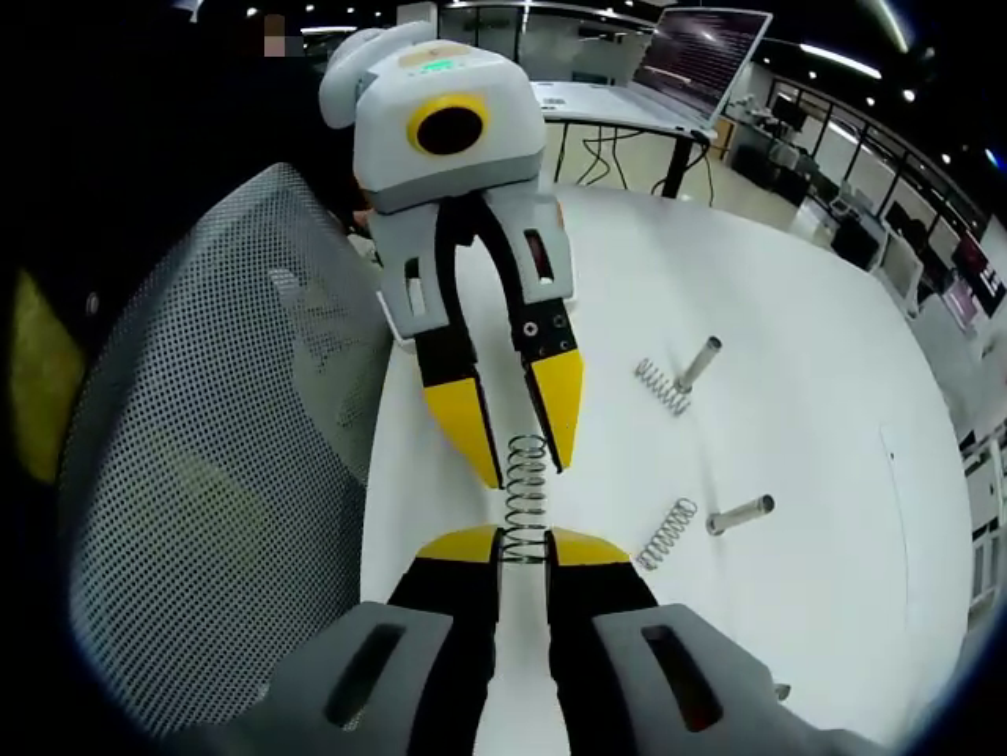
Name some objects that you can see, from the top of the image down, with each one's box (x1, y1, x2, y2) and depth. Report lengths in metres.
white desk: [533, 82, 716, 197], 0.329 m
metal cylinder: [675, 335, 722, 394], 0.201 m
metal cylinder: [706, 495, 776, 536], 0.178 m

